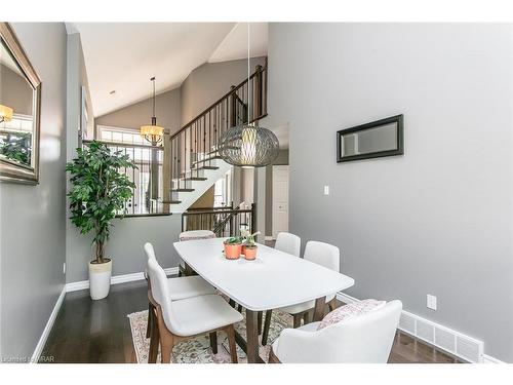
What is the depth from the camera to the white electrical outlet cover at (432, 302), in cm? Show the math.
Edge pixels: (431, 294), (431, 309)
Actual size across the view ~ 12.8 cm
Size in the image = 309 - 294 = 15 px
Focal length ~ 270 px
Distance = focal length * actual size / size in the image = 270 * 12.8 / 15 = 230.4 cm
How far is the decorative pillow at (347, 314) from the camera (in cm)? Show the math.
Edge pixels: (318, 326), (386, 301)
Actual size across the view ~ 32.0 cm
Size in the image = sqrt((386 - 318)**2 + (326 - 301)**2) = 72 px
Distance = focal length * actual size / size in the image = 270 * 32.0 / 72 = 120.0 cm
